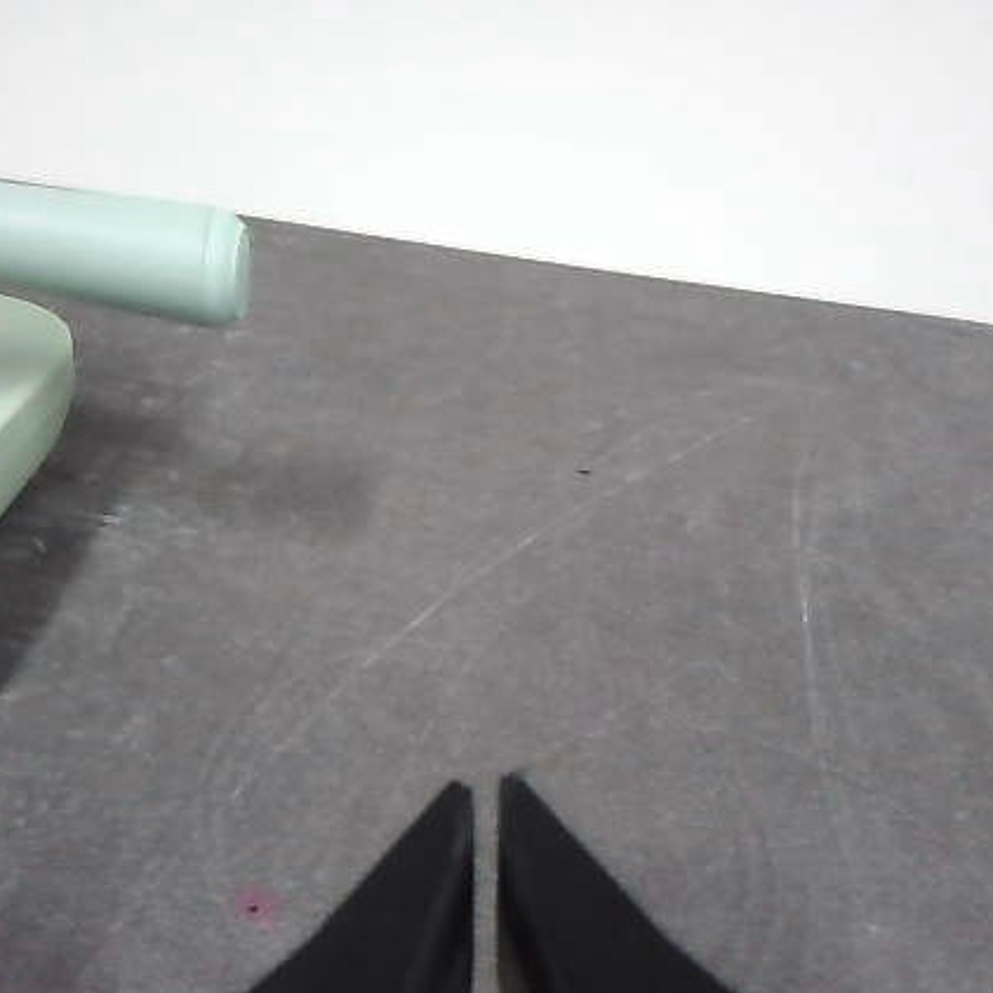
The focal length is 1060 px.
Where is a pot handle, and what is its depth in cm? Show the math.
Location: (156, 257)
Edges: (79, 296), (96, 194)
Apparent span = √((96 - 79)² + (296 - 194)²) = 103 px
Physical span ≈ 2.8 cm
Distance from the camera = focal length × physical span / apparent span = 1060 × 2.8 / 103 = 28.8 cm
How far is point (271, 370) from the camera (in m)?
0.495
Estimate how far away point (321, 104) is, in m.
0.657
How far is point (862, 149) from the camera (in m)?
0.660
